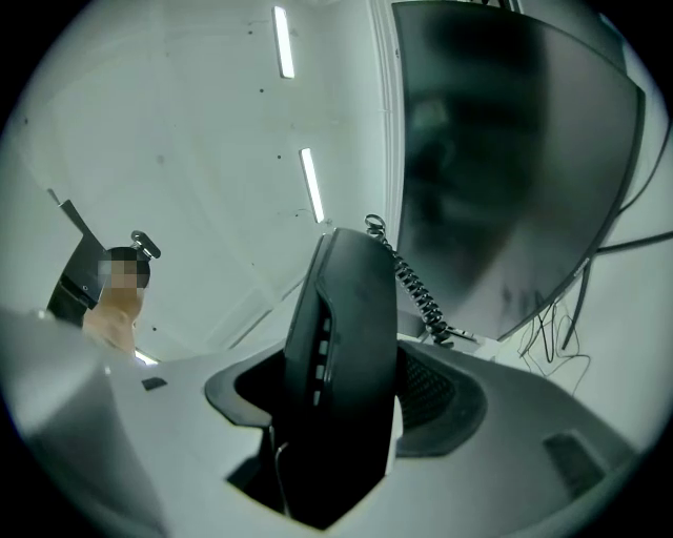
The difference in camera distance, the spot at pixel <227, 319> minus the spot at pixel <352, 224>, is -6.0 ft.
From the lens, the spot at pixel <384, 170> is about 8.6 ft away.
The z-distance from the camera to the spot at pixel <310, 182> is 7.1 ft.
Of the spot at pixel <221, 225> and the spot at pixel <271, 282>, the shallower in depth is the spot at pixel <221, 225>.
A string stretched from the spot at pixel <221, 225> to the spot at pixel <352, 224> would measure 10.0 ft.
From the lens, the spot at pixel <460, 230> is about 0.7 ft away.
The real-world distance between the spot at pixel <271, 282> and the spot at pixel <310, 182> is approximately 6.3 ft.
